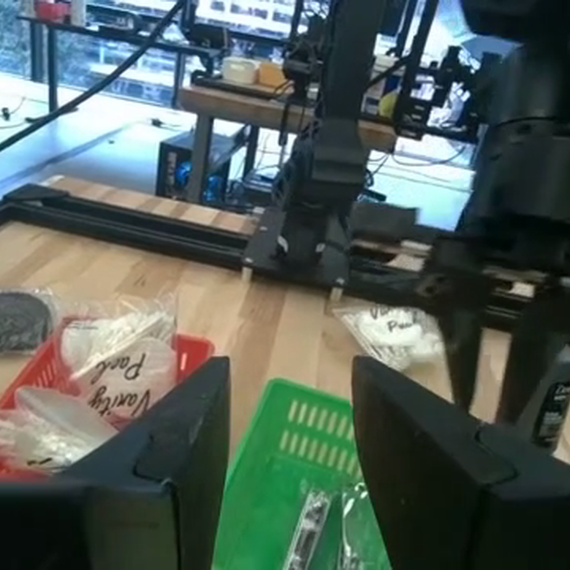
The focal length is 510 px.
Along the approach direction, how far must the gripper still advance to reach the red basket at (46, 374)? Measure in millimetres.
~196mm.
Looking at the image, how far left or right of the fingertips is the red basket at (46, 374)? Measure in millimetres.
Left: 144mm.
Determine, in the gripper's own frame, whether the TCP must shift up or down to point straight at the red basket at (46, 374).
Down.
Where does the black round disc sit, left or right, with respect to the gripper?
Left.
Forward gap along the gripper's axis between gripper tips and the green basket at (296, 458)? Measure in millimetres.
~205mm.
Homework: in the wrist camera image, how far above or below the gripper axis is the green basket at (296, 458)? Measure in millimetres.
Down: 182mm.
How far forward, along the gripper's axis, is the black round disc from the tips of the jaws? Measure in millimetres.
~307mm.
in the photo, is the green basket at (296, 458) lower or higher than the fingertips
Lower.
